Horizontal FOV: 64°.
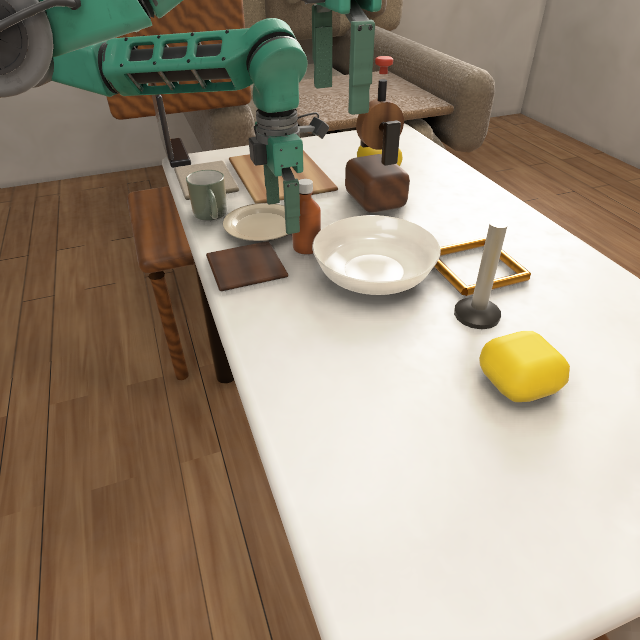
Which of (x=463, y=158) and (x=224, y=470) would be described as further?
(x=463, y=158)

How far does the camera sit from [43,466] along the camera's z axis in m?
1.451

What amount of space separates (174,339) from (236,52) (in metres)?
1.043

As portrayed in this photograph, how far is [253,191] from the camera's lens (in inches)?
43.58

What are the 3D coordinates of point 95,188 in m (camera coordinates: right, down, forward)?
(-1.260, -0.738, 2.861)

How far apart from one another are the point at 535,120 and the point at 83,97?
2.984 meters

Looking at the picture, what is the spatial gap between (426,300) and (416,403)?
0.222m

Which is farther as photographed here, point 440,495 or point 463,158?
point 463,158

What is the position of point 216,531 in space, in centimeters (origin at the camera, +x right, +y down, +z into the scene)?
(-26.3, 53.8, 129.6)

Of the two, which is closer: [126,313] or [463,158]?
[126,313]

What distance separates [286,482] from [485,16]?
3.607 m

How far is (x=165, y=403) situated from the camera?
1629mm

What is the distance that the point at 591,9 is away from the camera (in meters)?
3.056

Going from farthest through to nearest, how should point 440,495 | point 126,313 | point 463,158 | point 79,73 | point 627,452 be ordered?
point 463,158
point 126,313
point 79,73
point 627,452
point 440,495

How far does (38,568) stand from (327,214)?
108.5 centimetres

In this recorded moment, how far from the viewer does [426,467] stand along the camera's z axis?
57.7cm

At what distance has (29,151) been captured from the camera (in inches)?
110.74

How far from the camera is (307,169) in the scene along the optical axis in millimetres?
1195

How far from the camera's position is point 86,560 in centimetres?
124.2

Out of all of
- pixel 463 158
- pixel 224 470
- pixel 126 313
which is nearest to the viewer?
pixel 224 470

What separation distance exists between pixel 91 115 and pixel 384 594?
119.05 inches

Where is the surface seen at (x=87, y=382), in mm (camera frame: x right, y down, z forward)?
(-777, 209, 1703)

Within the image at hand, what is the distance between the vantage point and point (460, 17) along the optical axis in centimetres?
321.3
